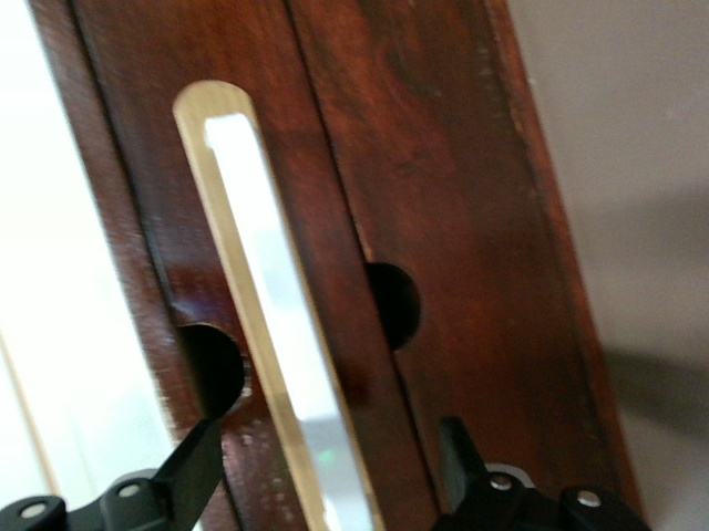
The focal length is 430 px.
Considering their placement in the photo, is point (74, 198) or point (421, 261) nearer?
point (74, 198)

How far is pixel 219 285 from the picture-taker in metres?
0.17

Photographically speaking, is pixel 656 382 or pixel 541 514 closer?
pixel 541 514

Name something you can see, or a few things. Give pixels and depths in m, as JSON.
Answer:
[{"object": "white bar handle", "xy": [271, 333], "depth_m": 0.149}]

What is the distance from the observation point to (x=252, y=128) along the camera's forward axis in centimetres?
15.0

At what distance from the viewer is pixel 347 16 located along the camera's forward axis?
0.625 ft

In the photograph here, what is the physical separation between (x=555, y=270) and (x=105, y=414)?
0.21m

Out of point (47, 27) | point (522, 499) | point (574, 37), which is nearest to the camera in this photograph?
point (522, 499)

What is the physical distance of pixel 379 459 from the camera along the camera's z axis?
189mm

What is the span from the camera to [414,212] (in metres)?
0.20

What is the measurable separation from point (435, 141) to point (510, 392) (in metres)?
0.13

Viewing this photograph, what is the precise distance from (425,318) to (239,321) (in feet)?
0.27

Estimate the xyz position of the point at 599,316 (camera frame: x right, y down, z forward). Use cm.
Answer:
(12.5, 2.4, 22.1)

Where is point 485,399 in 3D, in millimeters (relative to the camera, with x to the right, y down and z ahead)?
(62, 62, 206)

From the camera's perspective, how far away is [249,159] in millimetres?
147

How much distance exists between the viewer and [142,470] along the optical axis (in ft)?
0.54

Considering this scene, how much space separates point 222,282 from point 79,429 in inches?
2.92

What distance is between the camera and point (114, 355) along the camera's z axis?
0.16 meters
